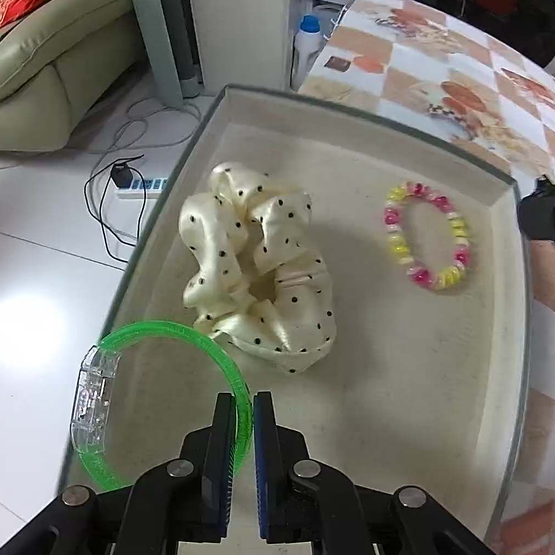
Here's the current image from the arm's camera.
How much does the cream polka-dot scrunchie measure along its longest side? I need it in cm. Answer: around 8.6 centimetres
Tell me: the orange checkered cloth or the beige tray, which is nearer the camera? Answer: The beige tray, it seems.
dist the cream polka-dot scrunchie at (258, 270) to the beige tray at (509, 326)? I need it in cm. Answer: Straight line: 15.4 centimetres.
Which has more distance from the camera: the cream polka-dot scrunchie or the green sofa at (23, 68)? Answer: The green sofa, it's more distant.
